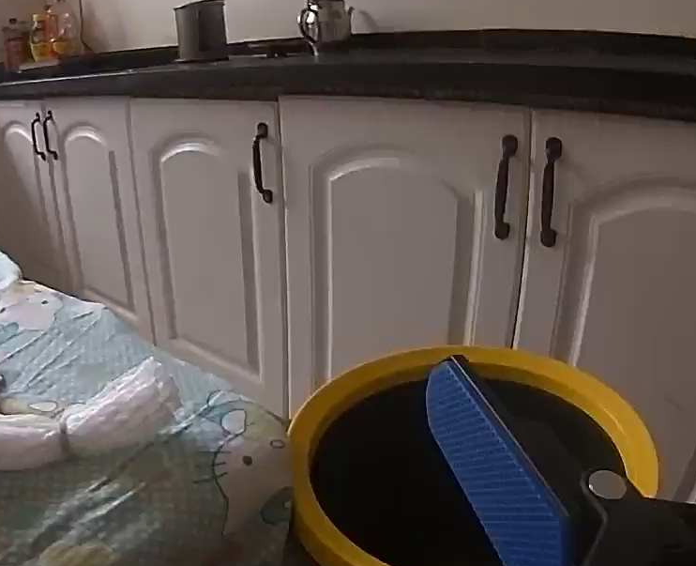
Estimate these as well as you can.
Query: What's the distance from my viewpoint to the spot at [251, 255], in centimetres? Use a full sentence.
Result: The spot at [251, 255] has a depth from the camera of 100.0 cm.
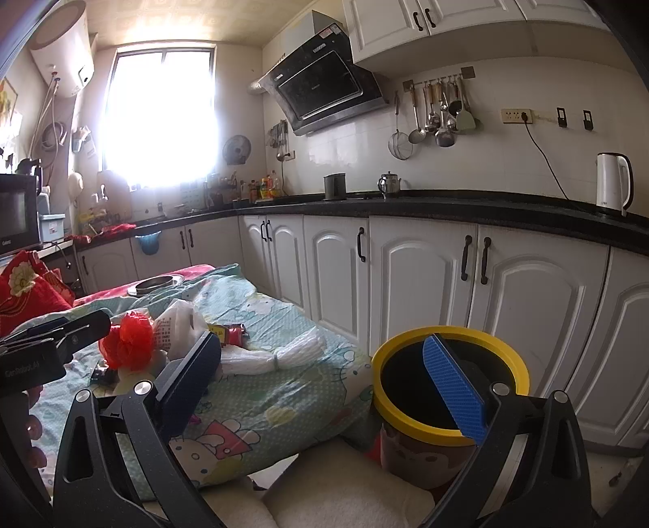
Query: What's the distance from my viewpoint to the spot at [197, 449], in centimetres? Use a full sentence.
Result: The spot at [197, 449] has a depth from the camera of 17.6 cm.
